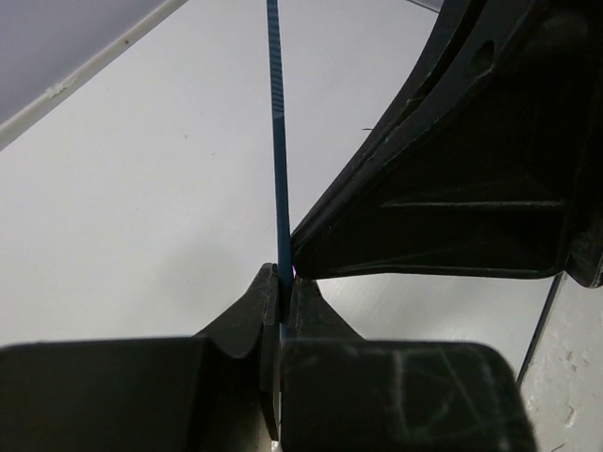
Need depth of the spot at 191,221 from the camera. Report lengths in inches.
Approx. 18.0in.

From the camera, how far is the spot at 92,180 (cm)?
Approx. 47.7cm.

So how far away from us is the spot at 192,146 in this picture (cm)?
Approx. 50.5cm.

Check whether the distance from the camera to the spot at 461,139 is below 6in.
Yes.

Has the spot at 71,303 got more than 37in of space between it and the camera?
No.

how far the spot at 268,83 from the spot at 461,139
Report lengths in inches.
Approx. 20.1in.

